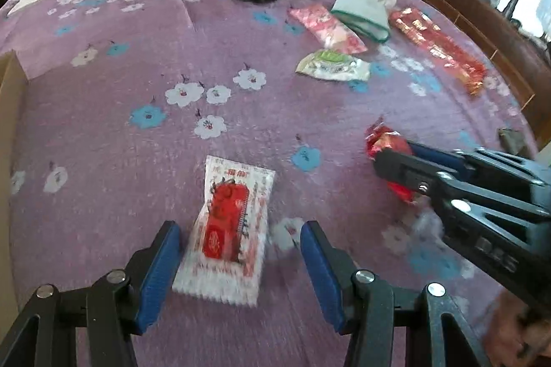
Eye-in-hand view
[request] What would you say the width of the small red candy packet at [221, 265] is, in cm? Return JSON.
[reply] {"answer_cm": 3.7}
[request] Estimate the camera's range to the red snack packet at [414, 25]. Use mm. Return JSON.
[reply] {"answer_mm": 275}
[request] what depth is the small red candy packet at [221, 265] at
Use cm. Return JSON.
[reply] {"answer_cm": 11.8}
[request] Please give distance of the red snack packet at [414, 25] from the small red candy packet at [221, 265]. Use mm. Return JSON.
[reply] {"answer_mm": 392}
